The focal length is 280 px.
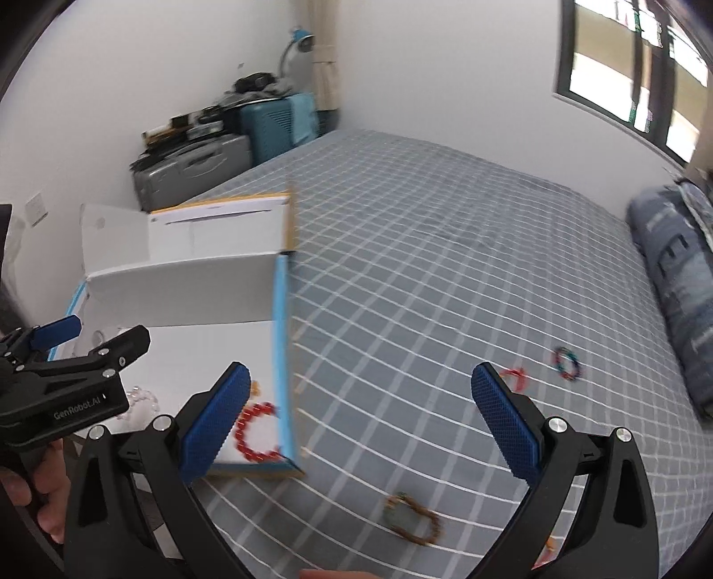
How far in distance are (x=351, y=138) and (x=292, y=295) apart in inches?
36.96

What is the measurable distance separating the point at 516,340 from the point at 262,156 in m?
1.073

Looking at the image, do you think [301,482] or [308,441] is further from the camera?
[308,441]

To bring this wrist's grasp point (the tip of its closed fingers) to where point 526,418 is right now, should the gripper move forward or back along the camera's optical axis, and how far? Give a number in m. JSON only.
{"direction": "back", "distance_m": 0.061}

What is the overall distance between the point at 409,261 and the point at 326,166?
573mm

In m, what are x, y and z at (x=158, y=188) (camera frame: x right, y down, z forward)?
(-0.654, -0.323, 0.647)

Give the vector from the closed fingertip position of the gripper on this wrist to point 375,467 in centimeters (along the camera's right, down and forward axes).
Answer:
(1.1, 15.2, 11.8)

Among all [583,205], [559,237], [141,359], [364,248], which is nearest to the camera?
[141,359]

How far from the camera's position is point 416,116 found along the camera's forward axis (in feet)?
3.316

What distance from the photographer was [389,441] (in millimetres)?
269

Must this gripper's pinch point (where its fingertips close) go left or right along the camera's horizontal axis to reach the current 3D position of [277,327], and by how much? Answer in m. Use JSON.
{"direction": "left", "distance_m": 0.079}

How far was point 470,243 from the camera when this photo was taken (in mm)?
601

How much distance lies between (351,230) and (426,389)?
0.394 metres

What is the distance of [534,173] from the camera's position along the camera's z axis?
89.1cm

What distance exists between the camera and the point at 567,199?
786 millimetres

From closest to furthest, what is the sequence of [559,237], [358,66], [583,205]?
[559,237] → [583,205] → [358,66]

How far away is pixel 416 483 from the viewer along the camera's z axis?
233 millimetres

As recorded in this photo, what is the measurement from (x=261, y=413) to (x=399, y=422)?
160mm

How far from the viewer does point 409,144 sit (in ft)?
3.369

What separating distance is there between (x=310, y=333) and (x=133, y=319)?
30.6 cm

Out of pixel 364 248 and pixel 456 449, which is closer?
pixel 456 449

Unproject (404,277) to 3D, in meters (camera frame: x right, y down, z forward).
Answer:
(0.073, -0.023, 0.490)

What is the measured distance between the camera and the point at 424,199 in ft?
2.491

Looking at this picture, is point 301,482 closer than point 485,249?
Yes

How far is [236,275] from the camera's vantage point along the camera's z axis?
1.048 feet

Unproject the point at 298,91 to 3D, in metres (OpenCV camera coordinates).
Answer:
(-0.320, -0.978, 1.063)

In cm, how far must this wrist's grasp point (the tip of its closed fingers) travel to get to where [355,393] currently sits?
20.4
